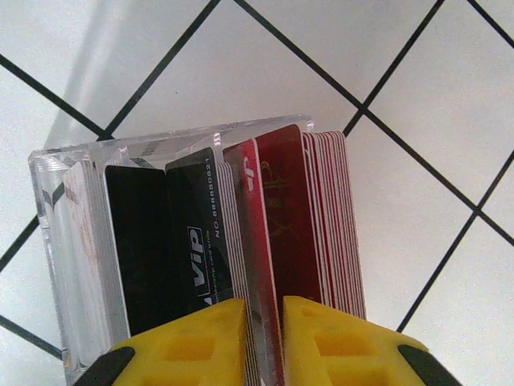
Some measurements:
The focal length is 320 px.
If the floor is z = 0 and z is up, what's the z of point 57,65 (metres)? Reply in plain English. Point 57,65 is 0.000 metres above the floor.
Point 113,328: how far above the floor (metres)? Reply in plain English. Measured up from the floor, point 113,328 is at 0.058 metres.
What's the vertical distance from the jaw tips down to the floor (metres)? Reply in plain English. The fingertips are 0.080 metres off the floor.
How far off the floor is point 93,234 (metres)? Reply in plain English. Measured up from the floor, point 93,234 is at 0.057 metres.
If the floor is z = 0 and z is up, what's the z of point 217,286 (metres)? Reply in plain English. Measured up from the floor, point 217,286 is at 0.058 metres.
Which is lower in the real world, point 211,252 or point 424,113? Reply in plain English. Of point 211,252 and point 424,113, point 424,113 is lower.
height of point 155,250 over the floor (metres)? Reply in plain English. Relative to the floor, the height of point 155,250 is 0.044 metres.
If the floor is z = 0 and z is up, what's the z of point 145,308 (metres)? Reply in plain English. Point 145,308 is 0.057 metres above the floor.
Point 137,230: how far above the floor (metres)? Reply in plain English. Relative to the floor, the height of point 137,230 is 0.053 metres.
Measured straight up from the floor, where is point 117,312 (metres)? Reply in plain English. Measured up from the floor, point 117,312 is at 0.059 metres.
